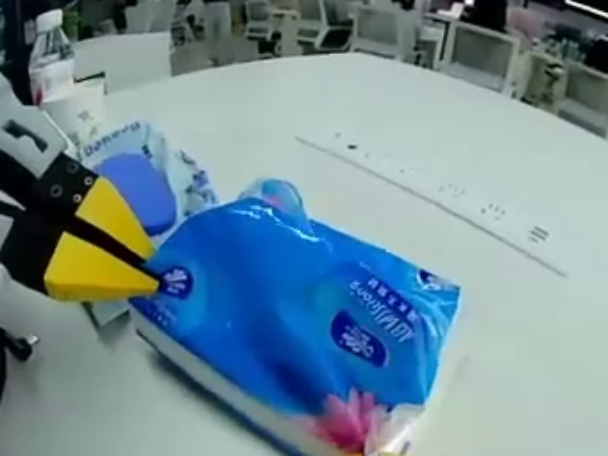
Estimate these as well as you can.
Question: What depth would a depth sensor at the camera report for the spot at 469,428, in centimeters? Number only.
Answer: 13.7

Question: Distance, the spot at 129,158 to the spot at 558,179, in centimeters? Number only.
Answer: 45.1

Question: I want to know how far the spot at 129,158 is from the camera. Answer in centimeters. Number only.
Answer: 30.3

